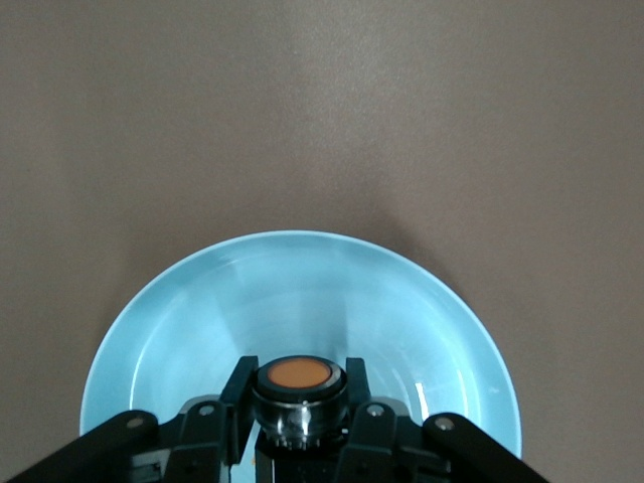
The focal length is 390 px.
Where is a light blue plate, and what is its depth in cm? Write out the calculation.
Pixel: (269, 296)
Endpoints: (111, 328), (495, 347)
Size in pixels = √((495 - 111)² + (347 - 328)²) = 384 px
Physical size ≈ 16.0 cm
Distance from the camera = focal length × physical size / size in pixels = 390 × 16.0 / 384 = 16.2 cm
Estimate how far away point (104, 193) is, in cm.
17.5
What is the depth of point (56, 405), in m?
0.186
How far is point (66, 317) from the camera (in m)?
0.181
